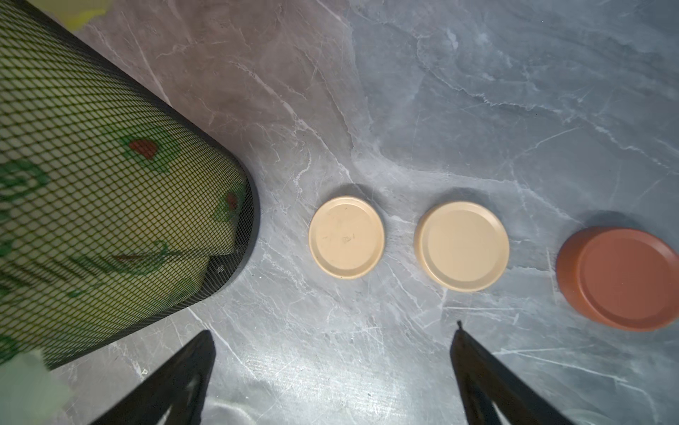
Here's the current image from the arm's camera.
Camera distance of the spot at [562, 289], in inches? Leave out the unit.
8.8
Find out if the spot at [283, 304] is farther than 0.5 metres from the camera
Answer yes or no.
No
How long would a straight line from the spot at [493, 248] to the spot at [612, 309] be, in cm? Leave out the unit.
10.4
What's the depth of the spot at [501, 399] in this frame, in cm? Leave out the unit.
6.8
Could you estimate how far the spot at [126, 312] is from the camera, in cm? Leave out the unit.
16.4
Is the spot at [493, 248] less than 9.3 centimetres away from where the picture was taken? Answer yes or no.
No
